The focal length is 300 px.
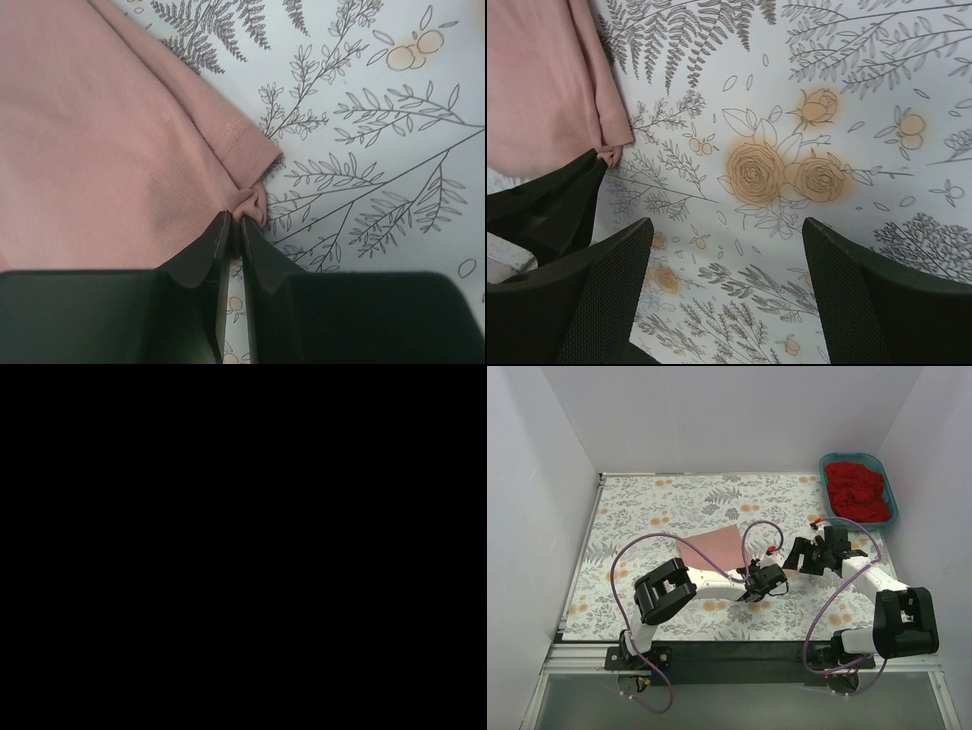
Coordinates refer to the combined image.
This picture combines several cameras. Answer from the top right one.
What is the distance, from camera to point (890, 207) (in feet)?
0.497

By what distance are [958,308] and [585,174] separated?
0.822 feet

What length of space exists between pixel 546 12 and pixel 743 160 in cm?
18.3

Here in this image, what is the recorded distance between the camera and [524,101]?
0.256m

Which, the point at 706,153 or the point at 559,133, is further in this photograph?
the point at 559,133

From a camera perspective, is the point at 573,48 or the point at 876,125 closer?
the point at 876,125

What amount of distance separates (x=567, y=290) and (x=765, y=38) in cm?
15.0

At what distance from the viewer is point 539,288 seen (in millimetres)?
63

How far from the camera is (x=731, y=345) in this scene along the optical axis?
0.246 m

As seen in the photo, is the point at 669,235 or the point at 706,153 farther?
the point at 669,235

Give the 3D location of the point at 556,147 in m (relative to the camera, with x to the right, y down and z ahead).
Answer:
(-0.147, -0.032, 0.250)

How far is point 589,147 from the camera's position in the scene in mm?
246

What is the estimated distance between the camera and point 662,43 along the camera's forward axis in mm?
197

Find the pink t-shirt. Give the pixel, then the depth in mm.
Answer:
[547,83], 238 mm

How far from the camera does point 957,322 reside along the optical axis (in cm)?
5.1

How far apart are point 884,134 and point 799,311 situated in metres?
0.126

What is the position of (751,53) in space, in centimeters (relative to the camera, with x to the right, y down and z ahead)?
(1.2, -7.4, 16.7)

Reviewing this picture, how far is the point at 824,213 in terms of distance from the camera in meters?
0.171
